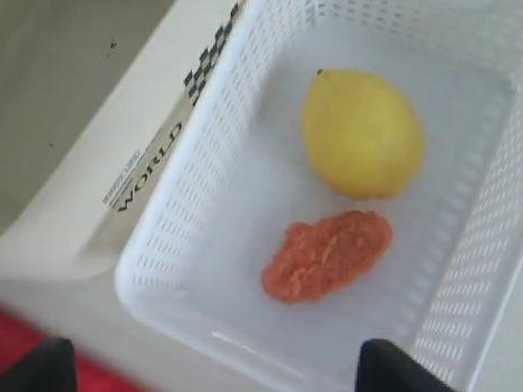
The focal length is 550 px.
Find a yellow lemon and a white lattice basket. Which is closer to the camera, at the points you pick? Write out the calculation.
Yellow lemon: at (363, 131), depth ~ 26.4 cm
White lattice basket: at (481, 70), depth ~ 30.7 cm
Depths: 26.4 < 30.7
Answer: yellow lemon
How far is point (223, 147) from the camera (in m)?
0.285
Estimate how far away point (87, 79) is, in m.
0.349
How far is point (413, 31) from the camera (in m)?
0.305
